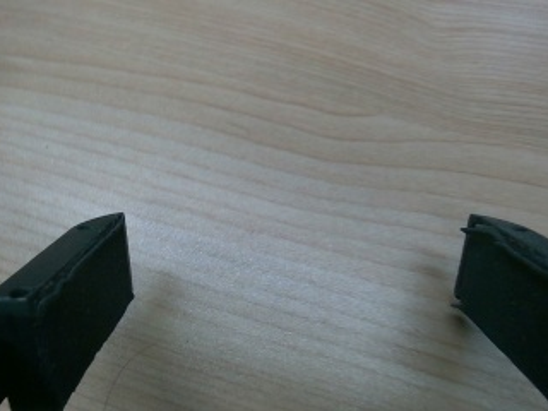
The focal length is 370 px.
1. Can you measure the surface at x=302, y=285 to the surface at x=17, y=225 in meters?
approx. 0.090 m
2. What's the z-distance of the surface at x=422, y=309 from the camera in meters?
approx. 0.102 m
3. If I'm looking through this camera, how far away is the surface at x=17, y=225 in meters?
approx. 0.113 m
